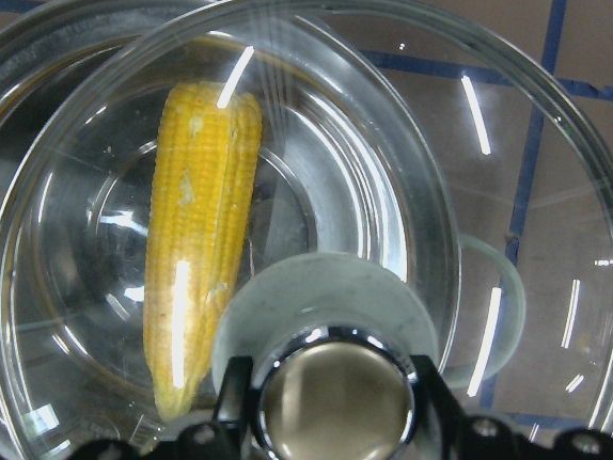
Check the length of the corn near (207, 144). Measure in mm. 177 millimetres
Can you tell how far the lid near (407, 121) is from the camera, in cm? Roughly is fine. 23 centimetres
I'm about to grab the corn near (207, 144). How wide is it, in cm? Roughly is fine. 5 centimetres
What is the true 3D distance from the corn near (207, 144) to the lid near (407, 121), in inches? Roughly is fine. 4 inches
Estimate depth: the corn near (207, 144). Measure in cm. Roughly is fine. 23 centimetres
